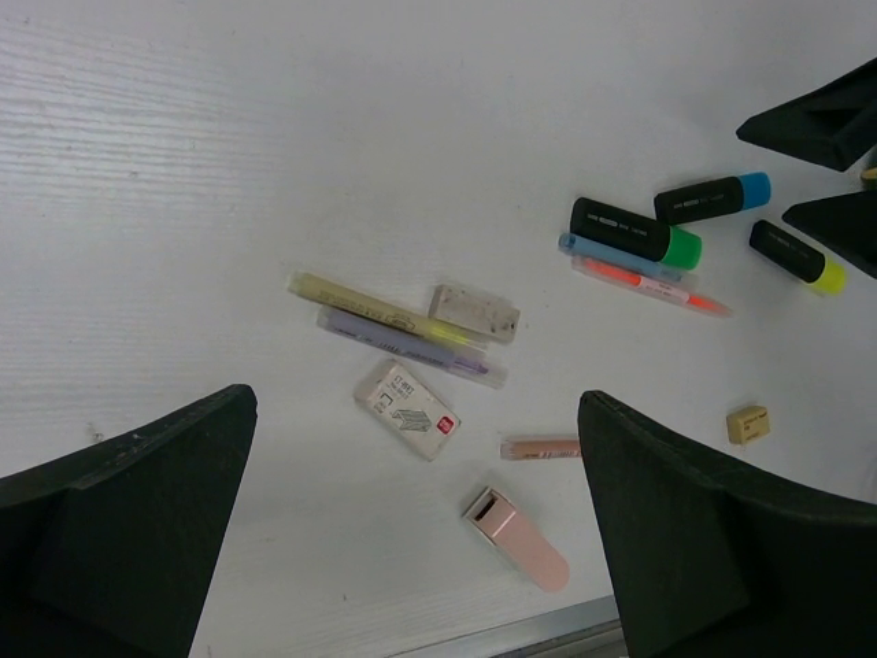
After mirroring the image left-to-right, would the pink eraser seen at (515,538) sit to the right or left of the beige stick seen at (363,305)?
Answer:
left
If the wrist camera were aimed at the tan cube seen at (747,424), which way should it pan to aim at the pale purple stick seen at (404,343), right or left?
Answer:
left
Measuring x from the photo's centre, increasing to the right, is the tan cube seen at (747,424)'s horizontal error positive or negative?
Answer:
positive
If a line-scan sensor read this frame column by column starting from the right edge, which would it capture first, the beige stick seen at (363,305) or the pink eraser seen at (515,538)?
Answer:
the pink eraser
